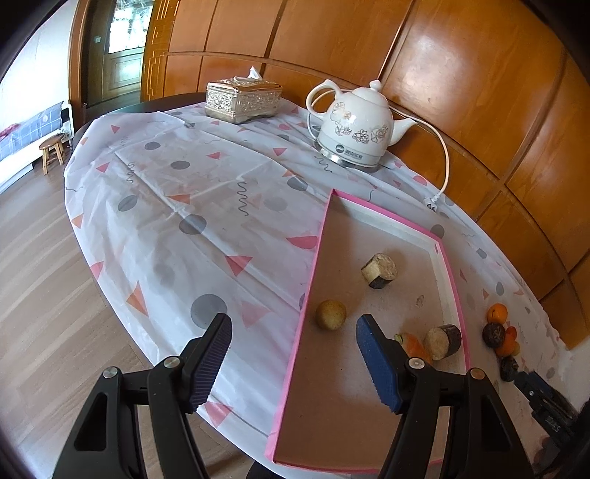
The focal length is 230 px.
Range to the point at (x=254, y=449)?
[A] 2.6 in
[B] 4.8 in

[B]

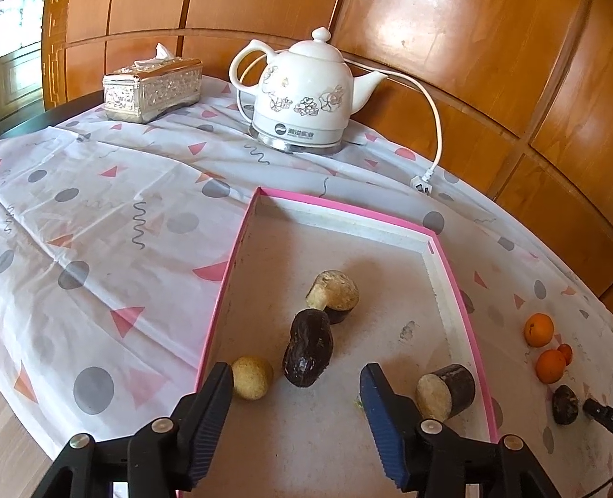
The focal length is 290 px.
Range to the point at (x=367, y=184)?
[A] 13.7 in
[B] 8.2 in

[A]

